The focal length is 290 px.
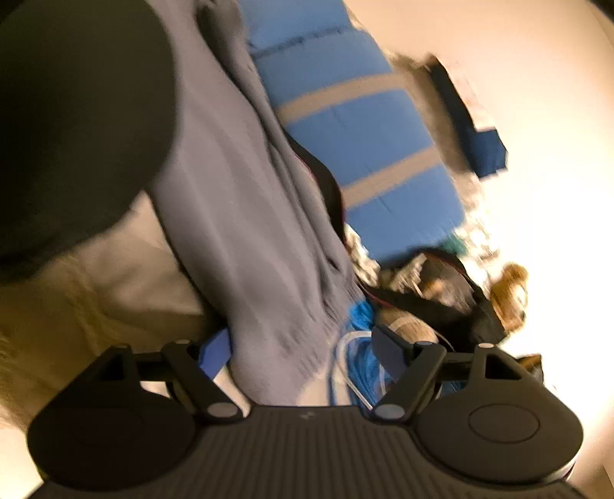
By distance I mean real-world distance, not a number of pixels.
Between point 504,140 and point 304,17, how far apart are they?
76.7 centimetres

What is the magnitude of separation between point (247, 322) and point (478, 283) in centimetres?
63.1

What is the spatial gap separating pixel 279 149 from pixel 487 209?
676 mm

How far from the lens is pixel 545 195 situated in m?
0.745

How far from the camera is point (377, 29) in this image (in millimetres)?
778

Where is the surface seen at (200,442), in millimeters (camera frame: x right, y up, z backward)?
(-20, -36, -44)

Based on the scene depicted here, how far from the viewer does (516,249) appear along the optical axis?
2.638 feet

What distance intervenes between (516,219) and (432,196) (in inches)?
19.12

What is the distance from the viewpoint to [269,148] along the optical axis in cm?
31.3

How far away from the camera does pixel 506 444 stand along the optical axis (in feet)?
0.120

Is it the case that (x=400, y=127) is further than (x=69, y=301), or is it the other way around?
(x=400, y=127)

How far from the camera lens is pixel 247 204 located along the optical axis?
21.2 centimetres

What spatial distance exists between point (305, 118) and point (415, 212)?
1.030ft

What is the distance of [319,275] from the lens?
324mm

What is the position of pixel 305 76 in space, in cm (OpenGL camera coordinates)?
(0.0, 40.2, -53.3)

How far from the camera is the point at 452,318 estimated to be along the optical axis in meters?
0.508

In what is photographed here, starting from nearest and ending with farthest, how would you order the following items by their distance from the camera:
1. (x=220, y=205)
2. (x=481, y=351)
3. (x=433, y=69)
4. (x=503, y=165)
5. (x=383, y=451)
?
(x=383, y=451), (x=481, y=351), (x=220, y=205), (x=433, y=69), (x=503, y=165)

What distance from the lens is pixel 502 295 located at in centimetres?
77.8

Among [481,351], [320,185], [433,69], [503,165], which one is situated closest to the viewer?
[481,351]

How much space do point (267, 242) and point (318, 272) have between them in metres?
0.118

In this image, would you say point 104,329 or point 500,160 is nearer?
point 104,329

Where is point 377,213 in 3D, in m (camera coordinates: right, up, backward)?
(0.151, 0.098, -0.583)

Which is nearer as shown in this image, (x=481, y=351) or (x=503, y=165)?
(x=481, y=351)
